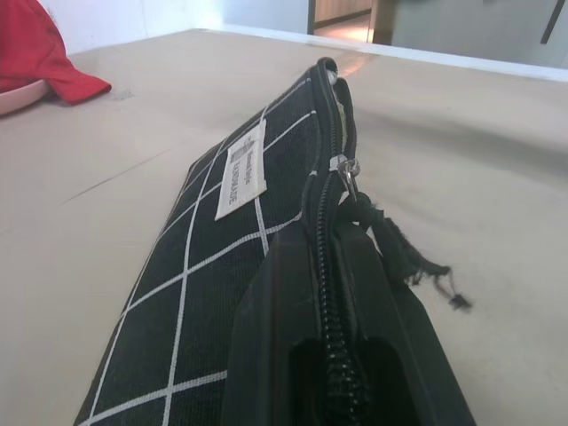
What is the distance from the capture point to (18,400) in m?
0.137

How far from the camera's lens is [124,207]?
9.53 inches

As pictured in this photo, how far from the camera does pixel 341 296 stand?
0.066m

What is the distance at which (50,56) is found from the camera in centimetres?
40.4

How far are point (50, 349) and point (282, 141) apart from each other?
0.139m

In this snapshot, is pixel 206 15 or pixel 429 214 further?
pixel 206 15

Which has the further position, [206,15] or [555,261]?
[206,15]

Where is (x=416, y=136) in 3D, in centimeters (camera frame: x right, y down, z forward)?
(12.2, -7.1, 33.1)

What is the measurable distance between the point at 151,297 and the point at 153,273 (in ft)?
0.054

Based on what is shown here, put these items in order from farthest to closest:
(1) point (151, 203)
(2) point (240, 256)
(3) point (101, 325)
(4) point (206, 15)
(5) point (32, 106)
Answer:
(4) point (206, 15), (5) point (32, 106), (1) point (151, 203), (3) point (101, 325), (2) point (240, 256)

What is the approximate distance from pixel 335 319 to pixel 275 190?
0.077 metres

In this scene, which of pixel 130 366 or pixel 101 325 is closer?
pixel 130 366

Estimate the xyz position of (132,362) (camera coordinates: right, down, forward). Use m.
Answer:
(-0.057, 0.056, 0.128)

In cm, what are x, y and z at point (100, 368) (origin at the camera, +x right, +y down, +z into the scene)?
(-7.8, 6.6, 14.6)

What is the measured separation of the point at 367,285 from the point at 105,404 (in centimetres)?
11.2

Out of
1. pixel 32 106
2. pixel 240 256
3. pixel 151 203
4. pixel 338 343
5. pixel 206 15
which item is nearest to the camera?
pixel 338 343

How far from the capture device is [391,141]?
318 millimetres

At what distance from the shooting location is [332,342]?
0.061 metres

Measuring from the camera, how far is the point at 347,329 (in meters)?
0.062

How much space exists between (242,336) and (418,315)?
33 millimetres

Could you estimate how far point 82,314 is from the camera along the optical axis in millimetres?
170

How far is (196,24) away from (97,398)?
86.5 centimetres

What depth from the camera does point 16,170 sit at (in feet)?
0.918
